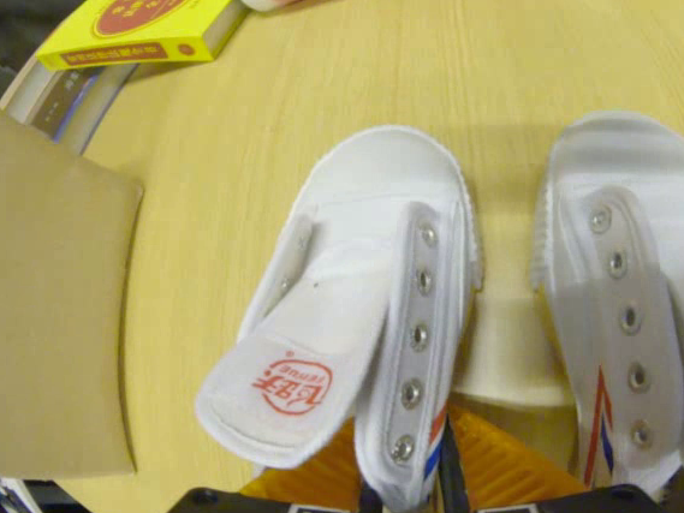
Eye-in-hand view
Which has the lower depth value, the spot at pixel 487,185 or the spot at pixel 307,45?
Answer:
the spot at pixel 487,185
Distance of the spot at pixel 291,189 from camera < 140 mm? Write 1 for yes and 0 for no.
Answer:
0
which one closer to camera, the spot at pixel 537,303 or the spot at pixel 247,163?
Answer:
the spot at pixel 537,303
